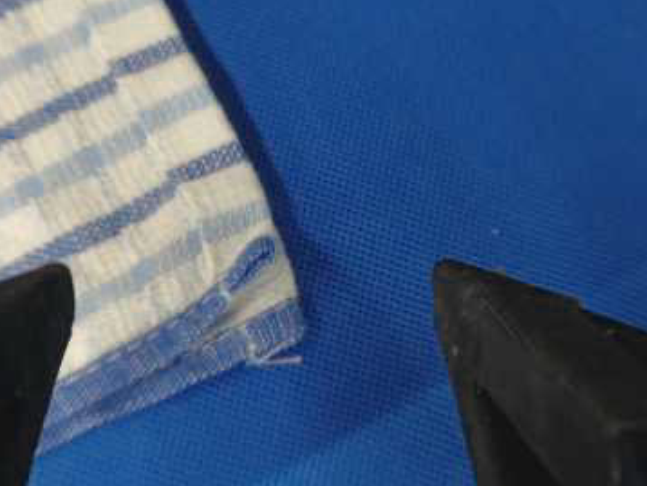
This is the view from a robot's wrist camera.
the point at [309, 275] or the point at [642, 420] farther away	the point at [309, 275]
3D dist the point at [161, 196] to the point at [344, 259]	3.8 centimetres
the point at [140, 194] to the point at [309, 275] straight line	3.7 centimetres
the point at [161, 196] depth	22.8 centimetres
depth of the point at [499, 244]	23.3 centimetres
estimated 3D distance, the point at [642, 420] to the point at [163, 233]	14.5 centimetres
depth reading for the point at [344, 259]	22.9 centimetres
